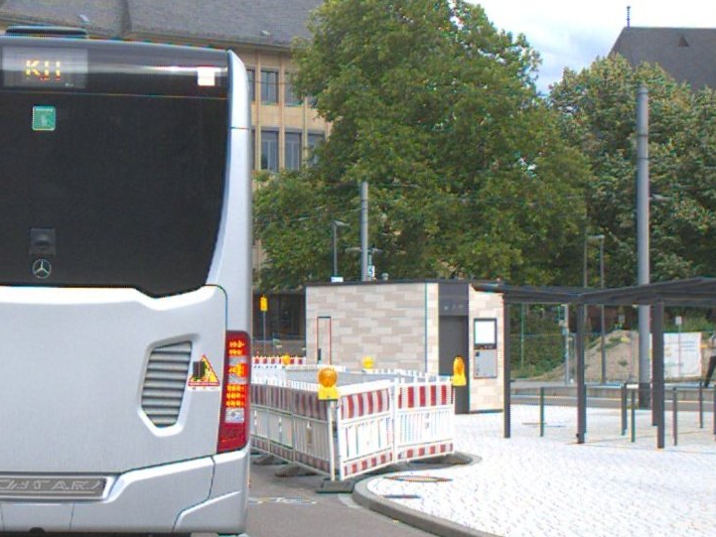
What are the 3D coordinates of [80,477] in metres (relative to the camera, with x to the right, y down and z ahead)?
(-1.58, 1.14, 9.02)

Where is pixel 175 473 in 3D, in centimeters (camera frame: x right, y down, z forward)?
(-104, 112, 909)

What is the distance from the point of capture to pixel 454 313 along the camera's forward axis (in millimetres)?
36196

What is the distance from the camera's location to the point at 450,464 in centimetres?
2095

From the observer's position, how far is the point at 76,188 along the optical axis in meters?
9.04

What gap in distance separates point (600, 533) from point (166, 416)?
4.94m

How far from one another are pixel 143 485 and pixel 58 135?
6.45 ft

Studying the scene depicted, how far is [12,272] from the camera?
893 cm

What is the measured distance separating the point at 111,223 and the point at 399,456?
36.0 feet

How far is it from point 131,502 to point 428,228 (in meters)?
72.2

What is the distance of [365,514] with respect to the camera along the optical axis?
15.0 meters

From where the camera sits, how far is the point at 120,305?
29.8 ft

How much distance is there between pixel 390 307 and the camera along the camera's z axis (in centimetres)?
3632

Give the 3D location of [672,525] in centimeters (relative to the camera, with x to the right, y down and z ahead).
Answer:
(261, 206, 1379)

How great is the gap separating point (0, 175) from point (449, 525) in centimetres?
606

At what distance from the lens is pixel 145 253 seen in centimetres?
910

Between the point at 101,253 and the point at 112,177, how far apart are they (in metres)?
0.42

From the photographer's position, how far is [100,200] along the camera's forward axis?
9037 mm
